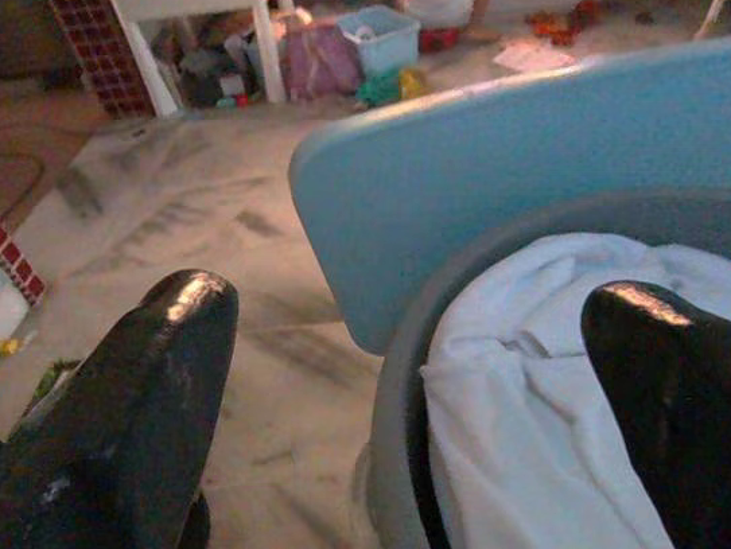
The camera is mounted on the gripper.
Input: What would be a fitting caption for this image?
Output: Two dark gripper fingers reach toward a round grey container lined with white material, above a cluttered floor.
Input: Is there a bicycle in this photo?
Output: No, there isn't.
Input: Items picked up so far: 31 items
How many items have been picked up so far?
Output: 31 items
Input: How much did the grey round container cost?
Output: The photo can't tell us that.
Input: does the camera sit more than 50 centimeters from the point at 540,392
Write 1 for yes and 0 for no.
Output: 0
